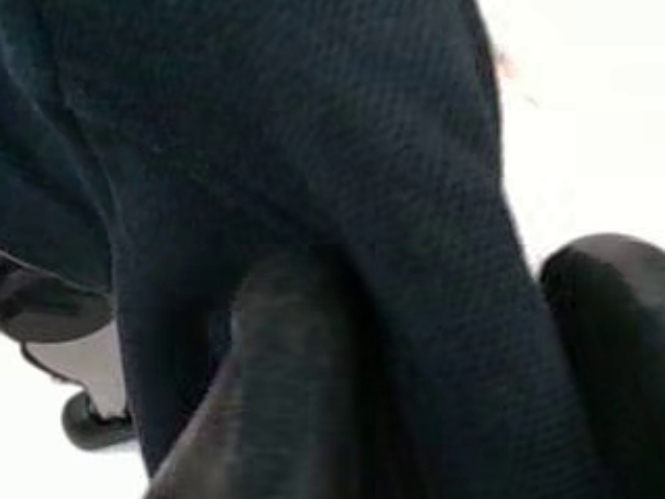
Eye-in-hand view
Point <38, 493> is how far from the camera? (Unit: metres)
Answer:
Looks like 0.799 m.
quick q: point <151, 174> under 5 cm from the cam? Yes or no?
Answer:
No
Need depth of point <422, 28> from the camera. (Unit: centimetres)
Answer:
Maybe 7.2 cm.
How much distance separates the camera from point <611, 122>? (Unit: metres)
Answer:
Approximately 0.936 m.
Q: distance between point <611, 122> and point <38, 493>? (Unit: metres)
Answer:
Roughly 0.716 m.
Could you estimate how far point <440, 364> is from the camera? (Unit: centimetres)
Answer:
About 7.0 cm from the camera.
